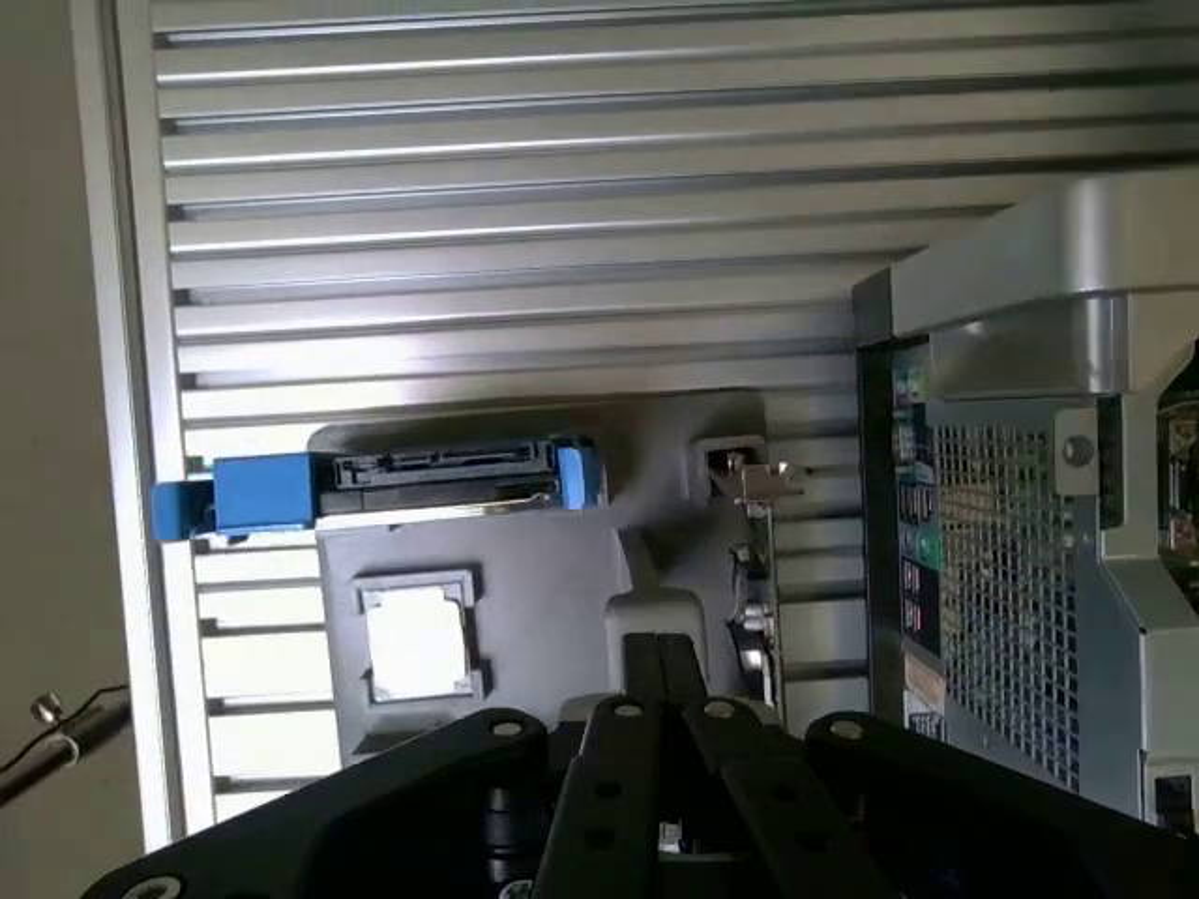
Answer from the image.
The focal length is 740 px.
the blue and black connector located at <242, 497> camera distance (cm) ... 19.3
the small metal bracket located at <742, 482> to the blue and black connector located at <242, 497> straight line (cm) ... 14.4
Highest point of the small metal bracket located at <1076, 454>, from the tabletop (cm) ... 15.2
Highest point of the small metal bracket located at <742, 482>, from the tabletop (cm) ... 12.5
